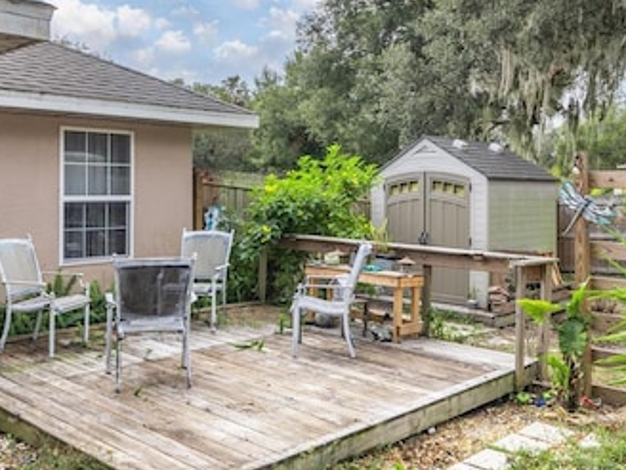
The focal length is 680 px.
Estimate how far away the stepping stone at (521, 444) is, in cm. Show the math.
Opposite edges: (497, 440), (549, 448)
Physical span ≈ 33.1 cm
Apparent span = √((549 − 497)² + (448 − 440)²) = 53 px
Depth = focal length × physical span ÷ apparent span = 680 × 33.1 ÷ 53 = 424.7 cm
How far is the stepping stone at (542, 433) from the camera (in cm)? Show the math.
Opposite edges: (524, 427), (566, 440)
Physical span ≈ 29.5 cm
Apparent span = √((566 − 524)² + (440 − 427)²) = 44 px
Depth = focal length × physical span ÷ apparent span = 680 × 29.5 ÷ 44 = 455.9 cm
